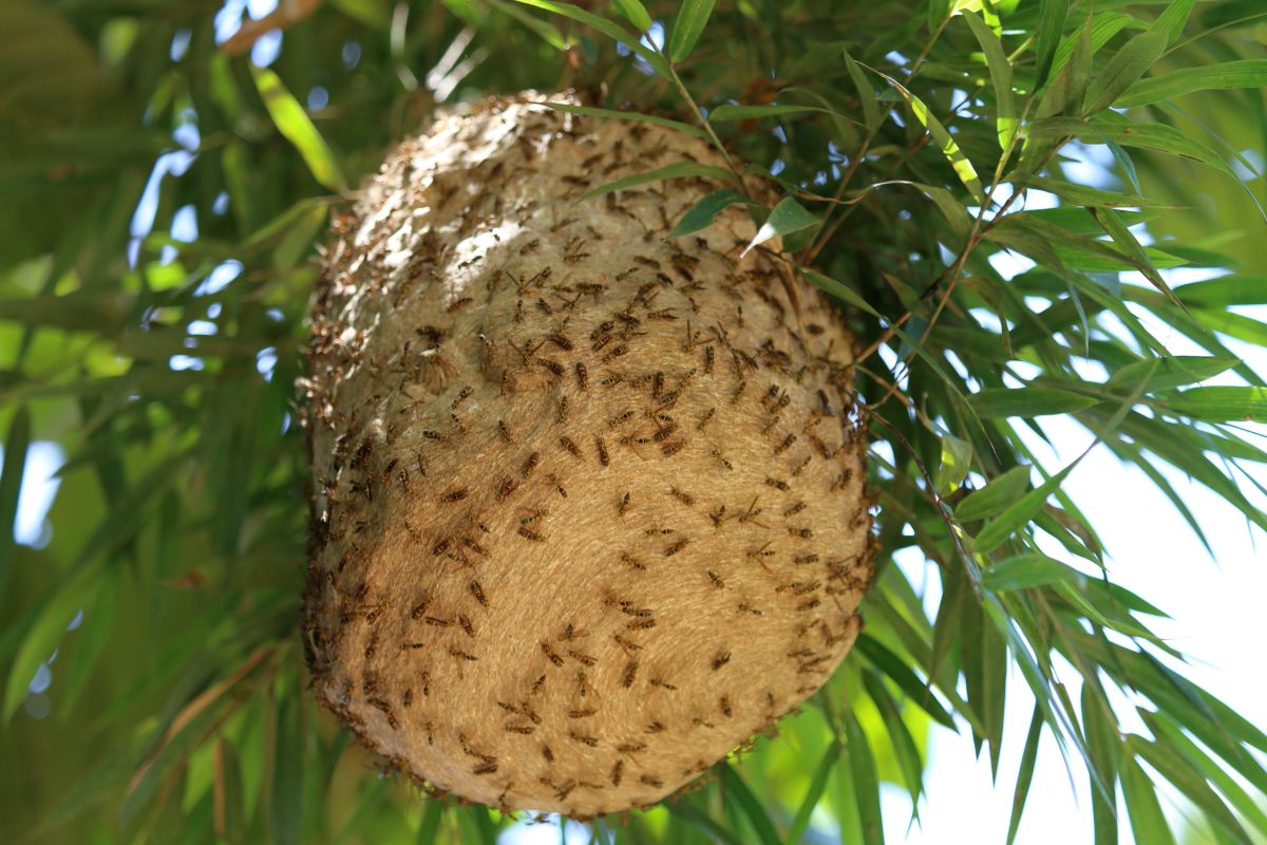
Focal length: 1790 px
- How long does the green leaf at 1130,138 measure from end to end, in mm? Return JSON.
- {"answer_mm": 88}
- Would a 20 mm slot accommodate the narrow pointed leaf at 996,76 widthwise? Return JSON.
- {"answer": true}
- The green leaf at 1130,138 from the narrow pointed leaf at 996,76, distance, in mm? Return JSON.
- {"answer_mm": 69}
